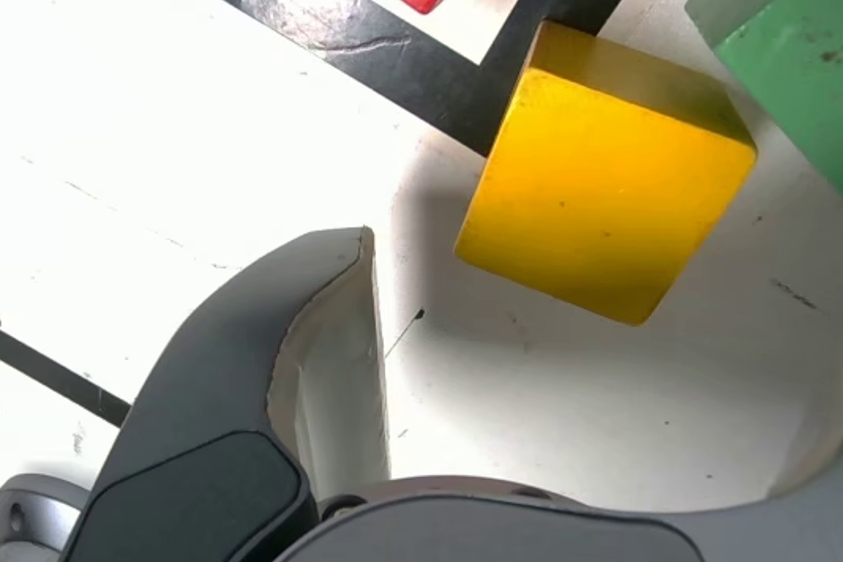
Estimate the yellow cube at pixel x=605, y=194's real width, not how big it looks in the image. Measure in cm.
4cm

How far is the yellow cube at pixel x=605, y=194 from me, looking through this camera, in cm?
11cm

